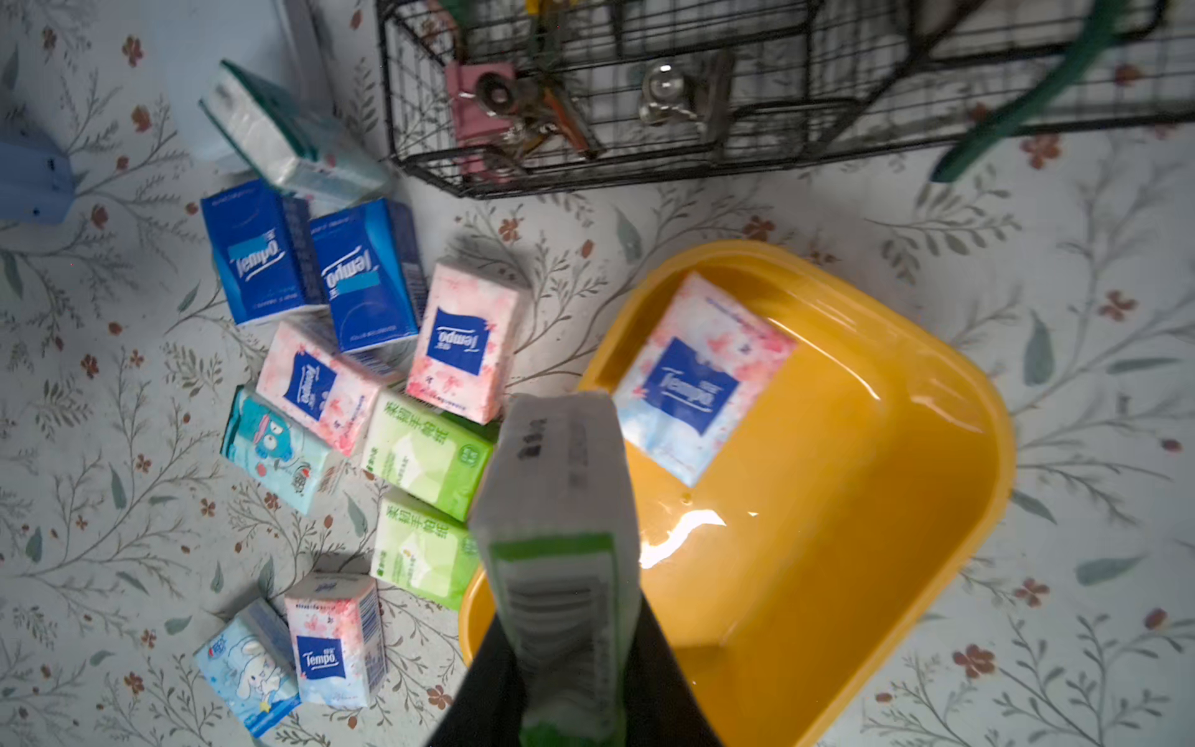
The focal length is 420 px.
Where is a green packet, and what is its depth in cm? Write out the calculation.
Location: (429, 449)
Edges: (412, 496), (439, 410)
Size in the image = sqrt((439 - 412)^2 + (496 - 410)^2) = 90 px
Real size ≈ 5.3 cm
Distance from the camera = focal length * real size / size in the image = 420 * 5.3 / 90 = 24.7 cm
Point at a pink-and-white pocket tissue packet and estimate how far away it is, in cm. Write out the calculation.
Location: (475, 307)
Edges: (449, 412), (482, 276)
Size in the image = sqrt((482 - 449)^2 + (412 - 276)^2) = 140 px
Real size ≈ 7.4 cm
Distance from the camera = focal length * real size / size in the image = 420 * 7.4 / 140 = 22.2 cm
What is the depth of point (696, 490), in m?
0.25
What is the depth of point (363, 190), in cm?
24.0
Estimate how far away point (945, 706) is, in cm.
24.0
